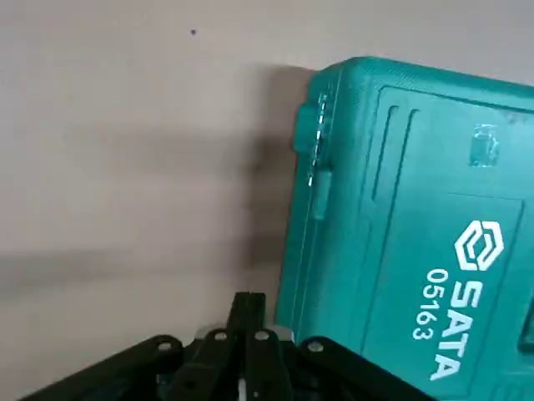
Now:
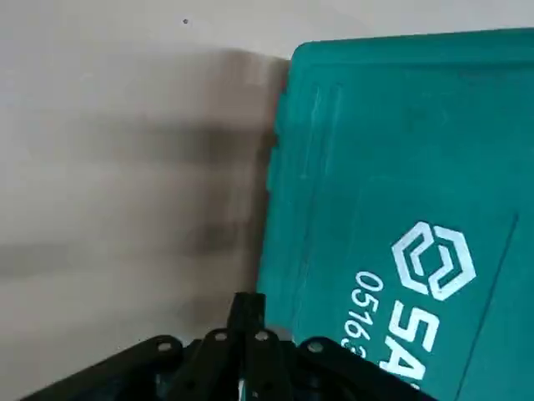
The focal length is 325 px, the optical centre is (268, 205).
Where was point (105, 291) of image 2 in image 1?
[109, 320]
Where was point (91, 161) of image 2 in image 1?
[92, 184]
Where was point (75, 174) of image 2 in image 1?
[75, 197]
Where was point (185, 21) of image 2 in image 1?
[193, 32]
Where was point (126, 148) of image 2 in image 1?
[130, 169]
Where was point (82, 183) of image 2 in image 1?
[83, 207]
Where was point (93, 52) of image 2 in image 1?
[93, 68]
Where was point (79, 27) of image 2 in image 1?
[79, 43]
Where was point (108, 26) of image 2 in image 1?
[109, 40]
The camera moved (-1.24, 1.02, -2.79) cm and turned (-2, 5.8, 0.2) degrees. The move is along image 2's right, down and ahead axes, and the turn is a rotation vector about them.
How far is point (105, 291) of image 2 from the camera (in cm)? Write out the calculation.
Match in image 1: (109, 320)
Lens distortion: small
Corrected for the turn = (109, 320) rotated by (2, -5.8, -0.2) degrees = (69, 314)
Shift in x = 69 − 105 = -36 px
Pixels from centre = 69 − 268 = -199 px
Depth = (focal length × move right − pixels from centre × move ahead) / shift = (325 × (-1.24) − (-199) × (-2.79)) / (-36) = (-403 − 555.21) / (-36) = -958.21 / (-36) = 26.6 cm
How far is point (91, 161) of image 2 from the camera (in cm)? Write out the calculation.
Match in image 1: (92, 184)
Lens distortion: small
Corrected for the turn = (92, 184) rotated by (2, -5.8, -0.2) degrees = (46, 172)
Shift in x = 46 − 91 = -45 px
Pixels from centre = 46 − 268 = -222 px
Depth = (focal length × move right − pixels from centre × move ahead) / shift = (325 × (-1.24) − (-222) × (-2.79)) / (-45) = (-403 − 619.38) / (-45) = -1022.38 / (-45) = 22.7 cm
